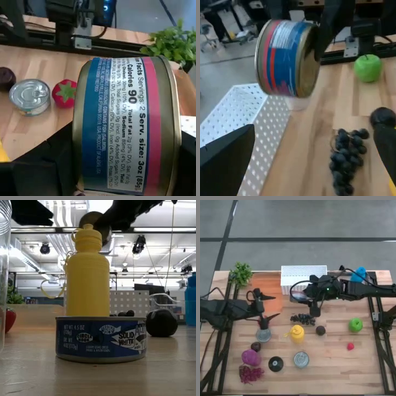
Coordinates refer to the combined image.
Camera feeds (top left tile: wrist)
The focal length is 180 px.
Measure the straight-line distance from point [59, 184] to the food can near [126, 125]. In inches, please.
1.3 in

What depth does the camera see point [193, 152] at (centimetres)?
6.3 cm

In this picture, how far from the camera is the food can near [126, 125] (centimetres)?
7.1 cm

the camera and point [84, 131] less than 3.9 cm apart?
no

